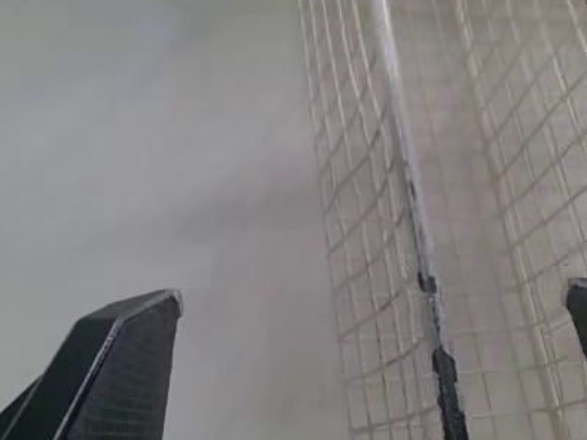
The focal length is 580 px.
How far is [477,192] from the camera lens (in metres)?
0.238

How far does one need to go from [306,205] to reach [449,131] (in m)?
0.074

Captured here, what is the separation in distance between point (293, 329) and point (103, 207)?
0.261 ft

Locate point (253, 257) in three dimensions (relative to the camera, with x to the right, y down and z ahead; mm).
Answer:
(-14, 14, 209)

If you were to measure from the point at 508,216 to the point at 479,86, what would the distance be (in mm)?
63

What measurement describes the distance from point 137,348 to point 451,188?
18.1 centimetres

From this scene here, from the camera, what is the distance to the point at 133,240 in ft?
0.672

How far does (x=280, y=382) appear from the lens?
19.1cm

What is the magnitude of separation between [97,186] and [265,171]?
0.061m

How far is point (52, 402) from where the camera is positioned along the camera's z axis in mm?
64

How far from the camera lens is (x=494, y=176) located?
0.242 m

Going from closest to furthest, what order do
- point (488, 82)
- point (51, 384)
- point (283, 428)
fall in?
point (51, 384), point (283, 428), point (488, 82)

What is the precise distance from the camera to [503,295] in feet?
0.723

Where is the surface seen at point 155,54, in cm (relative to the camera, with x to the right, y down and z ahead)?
(-5.5, -6.6, 23.9)

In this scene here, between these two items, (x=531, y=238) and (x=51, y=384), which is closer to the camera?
(x=51, y=384)

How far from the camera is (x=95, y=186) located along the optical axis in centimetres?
21.1

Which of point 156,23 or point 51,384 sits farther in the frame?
point 156,23

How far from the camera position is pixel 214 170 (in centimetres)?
22.2

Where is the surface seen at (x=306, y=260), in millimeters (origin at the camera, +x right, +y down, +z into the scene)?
(5, 15, 212)

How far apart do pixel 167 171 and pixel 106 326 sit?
0.146 metres

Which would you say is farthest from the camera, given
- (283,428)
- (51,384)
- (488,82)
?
(488,82)

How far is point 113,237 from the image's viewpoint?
204 millimetres

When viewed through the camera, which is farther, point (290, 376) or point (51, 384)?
point (290, 376)
